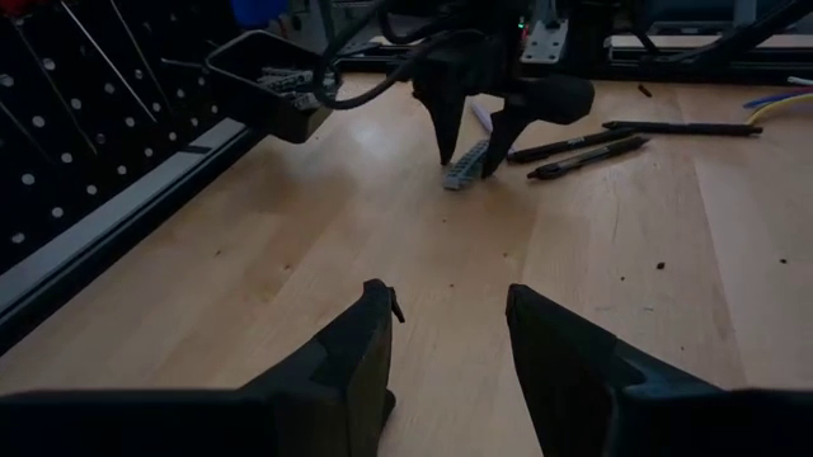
How much should the claw move across and up or down to aim at the small black bin near <275, 83>? Roughly is fine. Answer in a sentence. Answer: The horizontal and vertical correction to target the small black bin near <275, 83> is 14 cm to the left and 6 cm up.
distance left right from fingers to the strip near <464, 165>? Roughly is fine. Answer in a sentence. Answer: Measured left/right from the fingertips, the strip near <464, 165> sits 4 cm to the right.
What advance is still needed to bring the fingertips level with the strip near <464, 165>? Roughly is fine. Answer in a sentence. Answer: In the pointing direction, the distance still to close between the jaws and the strip near <464, 165> is 31 cm.
How deep is the small black bin near <275, 83> relative to the fingertips, in the gripper's pointing direction? Roughly is fine. Answer in a sentence. Answer: Only counting the approach direction, the small black bin near <275, 83> is forward of the fingertip plane by 33 cm.
